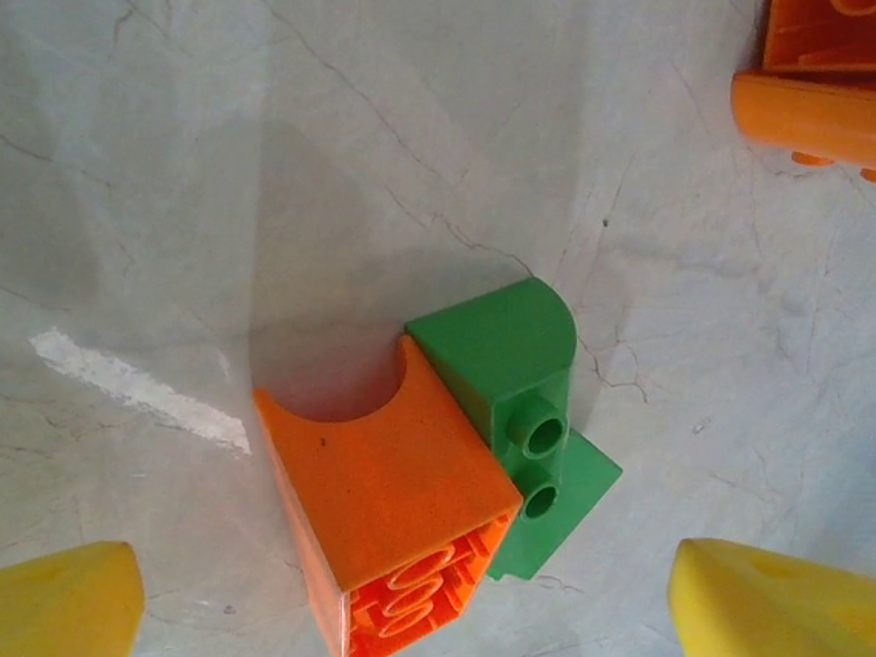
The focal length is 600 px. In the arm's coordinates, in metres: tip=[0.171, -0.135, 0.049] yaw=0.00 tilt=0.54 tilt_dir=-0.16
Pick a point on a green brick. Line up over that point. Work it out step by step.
Green brick: pixel (523, 389)
Spot straight below the gripper: (396, 560)
Gap right in the picture ≈ 0.026 m
Gap up in the picture ≈ 0.022 m
Picture right, in the arm's axes = (cos(yaw), sin(yaw)) = (cos(0.00), sin(0.00)) = (1.000, 0.000)
Picture up, in the arm's axes = (-sin(yaw), cos(yaw)) = (0.000, 1.000)
Move = gap right × picture right + gap up × picture up = 0.026 × (1.000, 0.000) + 0.022 × (0.000, 1.000) = (0.026, 0.022) m
Goal = tip + move = (0.171, -0.135) + (0.026, 0.022) = (0.197, -0.113) m
Length of the move = √(0.026² + 0.022²) = 0.034 m
Lined up already (within 0.02 m)? 0.034 ≥ 0.02, so no
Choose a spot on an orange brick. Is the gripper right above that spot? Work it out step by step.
Orange brick: pixel (393, 511)
Spot straight below the gripper: (396, 560)
Gap right in the picture ≈ 0.000 m
Gap up in the picture ≈ 0.009 m
Picture right, in the arm's axes = (cos(yaw), sin(yaw)) = (cos(0.00), sin(0.00)) = (1.000, 0.000)
Picture up, in the arm's axes = (-sin(yaw), cos(yaw)) = (0.000, 1.000)
Move = gap right × picture right + gap up × picture up = 0.000 × (1.000, 0.000) + 0.009 × (0.000, 1.000) = (0.000, 0.009) m
Goal = tip + move = (0.171, -0.135) + (0.000, 0.009) = (0.171, -0.126) m
Length of the move = √(0.000² + 0.009²) = 0.009 m
Lined up (within 0.02 m)? 0.009 < 0.02, so yes
